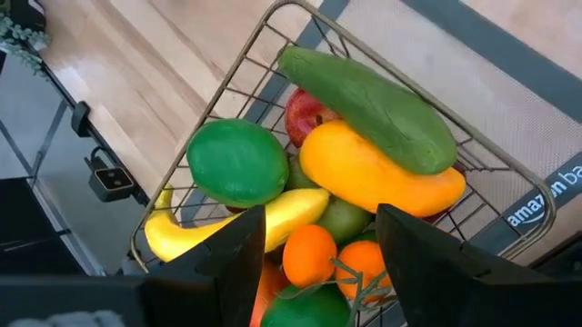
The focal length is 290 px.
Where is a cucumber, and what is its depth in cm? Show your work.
Pixel: (383, 110)
Endpoints: (352, 127), (388, 81)
Apparent size = √((388 - 352)² + (127 - 81)²) = 58 px
Physical size ≈ 3.6 cm
Depth = focal length × physical size / apparent size = 290 × 3.6 / 58 = 18.0 cm
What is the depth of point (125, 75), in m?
0.455
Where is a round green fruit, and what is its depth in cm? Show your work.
Pixel: (235, 153)
Endpoints: (192, 177), (282, 149)
Apparent size = √((282 - 192)² + (177 - 149)²) = 94 px
Physical size ≈ 7.2 cm
Depth = focal length × physical size / apparent size = 290 × 7.2 / 94 = 22.2 cm
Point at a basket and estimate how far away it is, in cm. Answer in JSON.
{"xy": [476, 158], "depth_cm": 26.3}
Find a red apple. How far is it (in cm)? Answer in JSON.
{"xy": [307, 113], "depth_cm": 25.6}
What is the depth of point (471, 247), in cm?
7.0
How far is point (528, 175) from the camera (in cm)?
15.2
